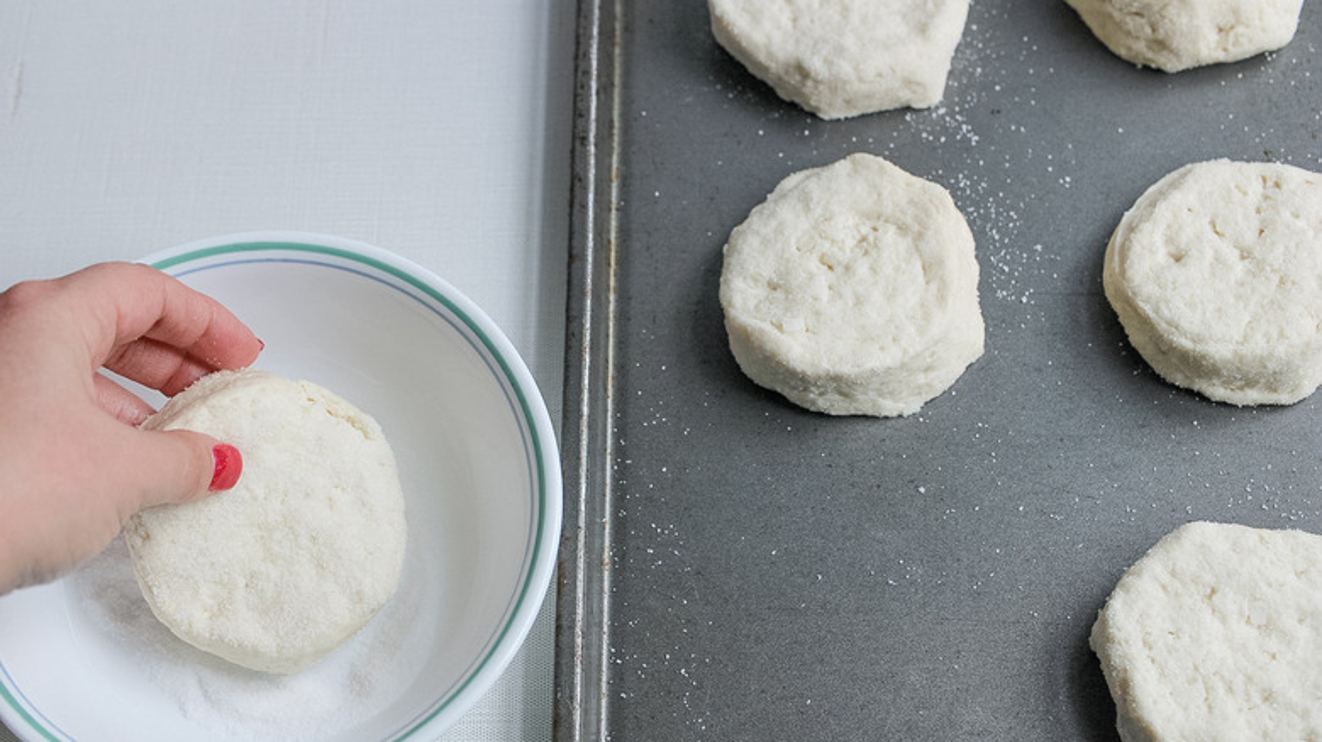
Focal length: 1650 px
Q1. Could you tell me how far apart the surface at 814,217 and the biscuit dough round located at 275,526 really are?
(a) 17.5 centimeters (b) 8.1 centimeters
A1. a

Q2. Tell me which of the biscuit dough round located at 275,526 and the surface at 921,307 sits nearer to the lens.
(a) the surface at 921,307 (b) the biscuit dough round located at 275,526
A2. b

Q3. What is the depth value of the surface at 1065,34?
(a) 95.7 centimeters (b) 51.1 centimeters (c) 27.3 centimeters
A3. b

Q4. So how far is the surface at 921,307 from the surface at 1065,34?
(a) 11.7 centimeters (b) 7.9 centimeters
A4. a

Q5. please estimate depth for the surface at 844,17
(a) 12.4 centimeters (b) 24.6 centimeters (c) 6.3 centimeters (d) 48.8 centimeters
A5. d

